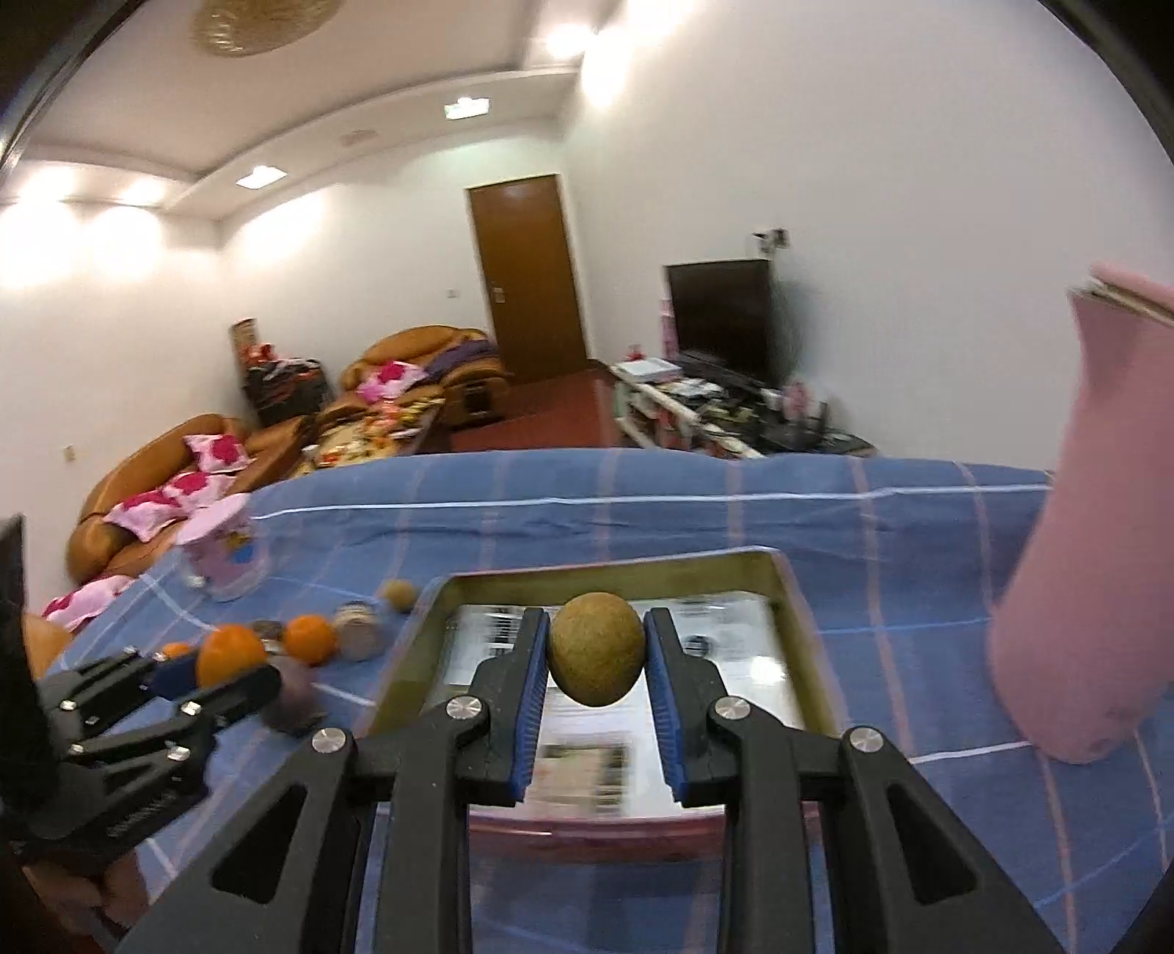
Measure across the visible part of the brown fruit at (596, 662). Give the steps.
Real span ~ 3.0 cm
Endpoints: (596, 591), (596, 707)
Apparent span = 707 - 591 = 116 px
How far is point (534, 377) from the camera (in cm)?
436.1
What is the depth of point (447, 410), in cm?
319.7
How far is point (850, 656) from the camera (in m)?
0.21
